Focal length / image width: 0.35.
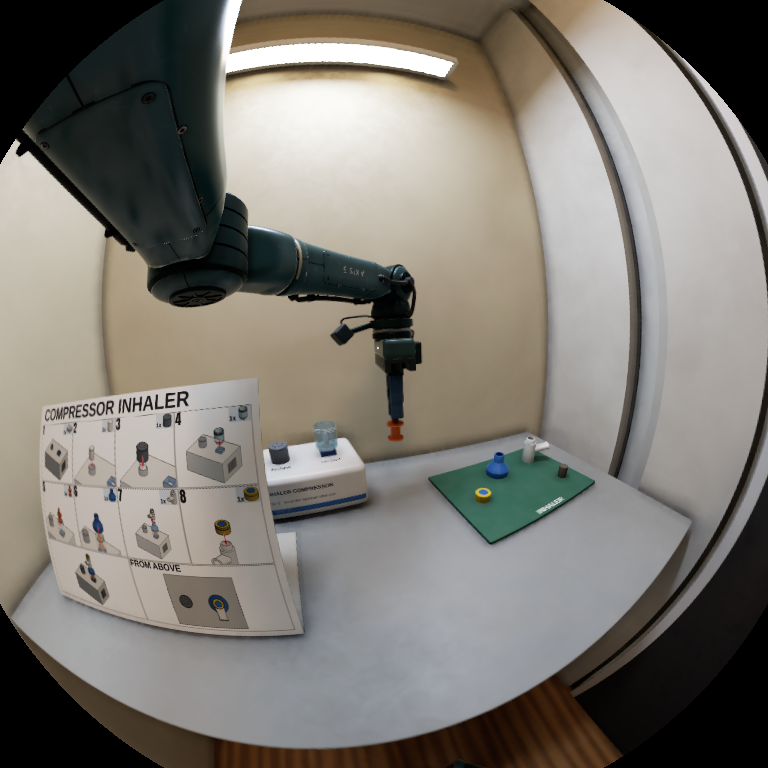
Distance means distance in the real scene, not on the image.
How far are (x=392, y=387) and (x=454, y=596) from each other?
0.32 metres

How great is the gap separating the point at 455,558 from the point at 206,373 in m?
0.59

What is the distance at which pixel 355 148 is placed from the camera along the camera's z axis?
0.47 m

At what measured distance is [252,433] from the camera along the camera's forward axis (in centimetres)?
25.9

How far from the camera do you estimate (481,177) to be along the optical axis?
21.55 inches

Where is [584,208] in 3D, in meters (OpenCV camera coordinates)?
(0.515, -0.451, 0.441)

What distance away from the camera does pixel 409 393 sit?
0.61 metres

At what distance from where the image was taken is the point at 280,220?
47.3cm

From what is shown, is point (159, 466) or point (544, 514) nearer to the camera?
point (159, 466)

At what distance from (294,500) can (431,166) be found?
805 mm

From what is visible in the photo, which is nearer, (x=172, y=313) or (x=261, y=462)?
(x=261, y=462)

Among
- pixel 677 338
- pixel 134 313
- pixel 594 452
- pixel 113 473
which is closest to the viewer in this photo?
pixel 113 473

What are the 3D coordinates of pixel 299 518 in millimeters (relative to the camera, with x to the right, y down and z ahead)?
(-149, 237, 412)

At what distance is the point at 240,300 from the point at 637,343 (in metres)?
0.91

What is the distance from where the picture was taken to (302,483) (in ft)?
1.31

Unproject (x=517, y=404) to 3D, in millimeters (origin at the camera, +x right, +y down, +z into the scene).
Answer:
(383, 59, 698)

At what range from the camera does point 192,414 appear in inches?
9.70

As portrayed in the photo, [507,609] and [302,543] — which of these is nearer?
[507,609]

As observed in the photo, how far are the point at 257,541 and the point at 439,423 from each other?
508mm

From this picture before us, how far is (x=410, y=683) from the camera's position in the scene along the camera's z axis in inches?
5.37

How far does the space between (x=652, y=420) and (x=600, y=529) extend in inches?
13.30

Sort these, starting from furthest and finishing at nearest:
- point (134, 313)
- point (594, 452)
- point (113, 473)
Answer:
point (594, 452), point (134, 313), point (113, 473)

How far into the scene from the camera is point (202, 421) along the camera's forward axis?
247mm
